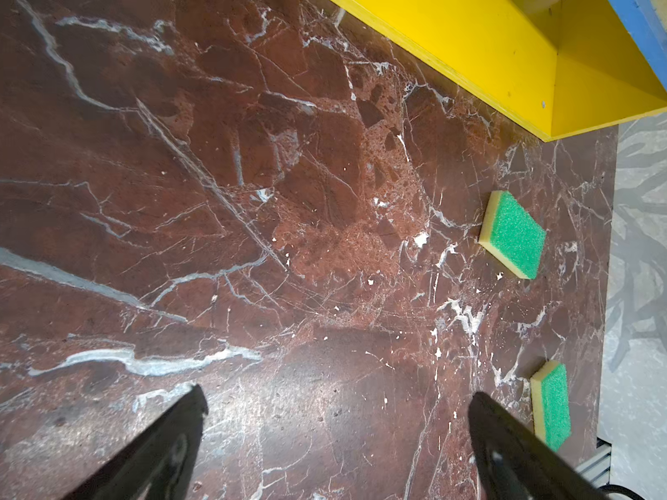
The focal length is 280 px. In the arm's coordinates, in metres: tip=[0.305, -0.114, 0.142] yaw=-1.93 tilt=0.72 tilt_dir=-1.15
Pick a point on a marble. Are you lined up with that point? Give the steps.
Marble: at (218, 179)
Going straight down, the gripper lands at: (241, 324)
Gap right in the image: about -0.016 m
Gap up in the image: about 0.097 m
Image right, in the arm's axes = (cos(yaw), sin(yaw)) = (cos(-1.93), sin(-1.93)) = (-0.352, -0.936)
Image up, in the arm's axes = (-sin(yaw), cos(yaw)) = (0.936, -0.352)
Move = gap right * image right + gap up * image up = -0.016 * (-0.352, -0.936) + 0.097 * (0.936, -0.352) = (0.096, -0.019) m
New position = tip + move = (0.305, -0.114) + (0.096, -0.019) = (0.401, -0.133) m
Distance to move = sqrt(0.096^2 + (-0.019)^2) = 0.098 m
Lined up (within 0.02 m)? 0.098 >= 0.02, so no
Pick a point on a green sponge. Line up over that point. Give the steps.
Green sponge: at (513, 236)
Going straight down, the gripper lands at: (241, 324)
Gap right in the image: about 0.329 m
Gap up in the image: about 0.067 m
Image right, in the arm's axes = (cos(yaw), sin(yaw)) = (cos(-1.93), sin(-1.93)) = (-0.352, -0.936)
Image up, in the arm's axes = (-sin(yaw), cos(yaw)) = (0.936, -0.352)
Move = gap right * image right + gap up * image up = 0.329 * (-0.352, -0.936) + 0.067 * (0.936, -0.352) = (-0.053, -0.332) m
New position = tip + move = (0.305, -0.114) + (-0.053, -0.332) = (0.252, -0.446) m
Distance to move = sqrt((-0.053)^2 + (-0.332)^2) = 0.336 m
Lined up already (within 0.02 m)? 0.336 >= 0.02, so no
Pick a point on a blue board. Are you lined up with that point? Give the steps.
Blue board: at (638, 16)
Going straight down, the gripper lands at: (241, 324)
Gap right in the image: about 0.266 m
Gap up in the image: about 0.222 m
Image right, in the arm's axes = (cos(yaw), sin(yaw)) = (cos(-1.93), sin(-1.93)) = (-0.352, -0.936)
Image up, in the arm's axes = (-sin(yaw), cos(yaw)) = (0.936, -0.352)
Move = gap right * image right + gap up * image up = 0.266 * (-0.352, -0.936) + 0.222 * (0.936, -0.352) = (0.114, -0.327) m
New position = tip + move = (0.305, -0.114) + (0.114, -0.327) = (0.419, -0.441) m
Distance to move = sqrt(0.114^2 + (-0.327)^2) = 0.346 m
Lined up (within 0.02 m)? 0.346 >= 0.02, so no
